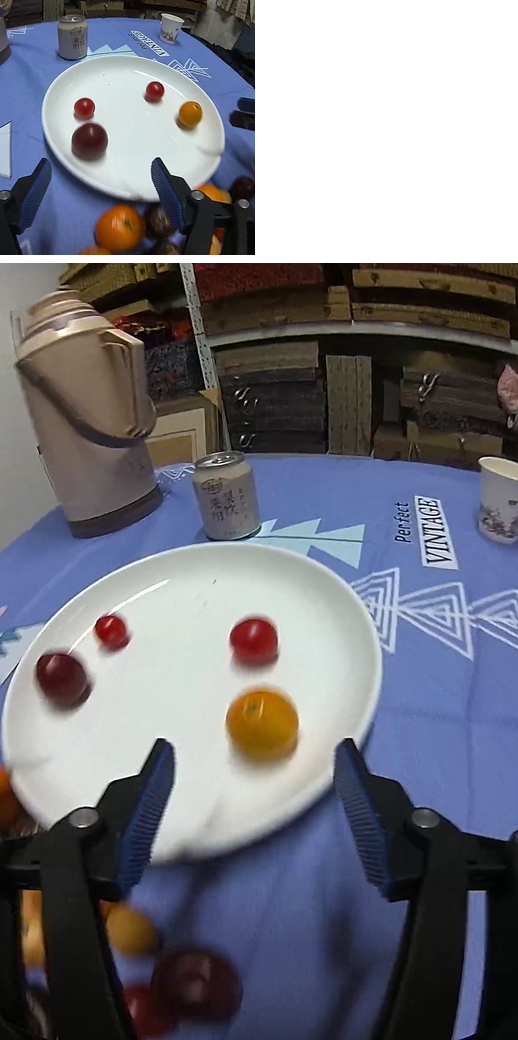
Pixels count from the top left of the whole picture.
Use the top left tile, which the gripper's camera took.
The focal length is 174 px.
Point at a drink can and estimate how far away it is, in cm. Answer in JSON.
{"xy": [73, 38], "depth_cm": 32.4}
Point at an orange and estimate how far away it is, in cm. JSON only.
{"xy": [190, 114], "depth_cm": 21.8}
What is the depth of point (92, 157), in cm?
18.6
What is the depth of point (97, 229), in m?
0.128
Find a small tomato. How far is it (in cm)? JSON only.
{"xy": [84, 107], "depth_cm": 22.2}
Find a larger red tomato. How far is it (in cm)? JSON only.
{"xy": [154, 90], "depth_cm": 25.6}
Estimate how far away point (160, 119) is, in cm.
24.9
